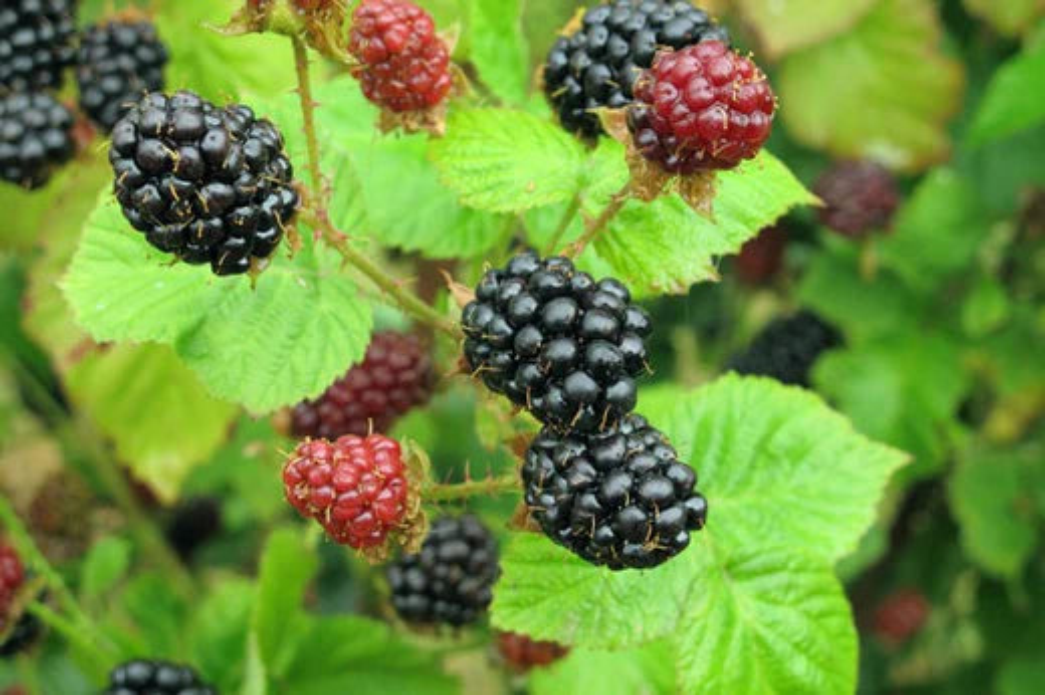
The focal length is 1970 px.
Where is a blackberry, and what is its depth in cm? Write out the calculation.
Pixel: (203, 179)
Edges: (121, 119), (280, 238)
Size in pixels = sqrt((280 - 121)^2 + (238 - 119)^2) = 199 px
True size: about 2.1 cm
Distance = focal length * true size / size in pixels = 1970 * 2.1 / 199 = 20.8 cm
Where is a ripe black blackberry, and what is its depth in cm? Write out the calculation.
Pixel: (613, 495)
Edges: (523, 467), (704, 521)
Size in pixels = sqrt((704 - 523)^2 + (521 - 467)^2) = 189 px
True size: about 2.1 cm
Distance = focal length * true size / size in pixels = 1970 * 2.1 / 189 = 21.9 cm
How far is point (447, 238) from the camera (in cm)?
26.6
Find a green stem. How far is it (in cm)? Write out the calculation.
Pixel: (471, 489)
Edges: (423, 495), (517, 483)
Size in pixels = sqrt((517 - 423)^2 + (495 - 483)^2) = 95 px
True size: about 1.1 cm
Distance = focal length * true size / size in pixels = 1970 * 1.1 / 95 = 22.8 cm
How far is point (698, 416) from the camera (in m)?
0.267
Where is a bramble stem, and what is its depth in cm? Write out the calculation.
Pixel: (308, 115)
Edges: (298, 37), (324, 205)
Size in pixels = sqrt((324 - 298)^2 + (205 - 37)^2) = 170 px
True size: about 1.9 cm
Distance = focal length * true size / size in pixels = 1970 * 1.9 / 170 = 22.0 cm
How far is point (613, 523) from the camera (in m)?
0.214
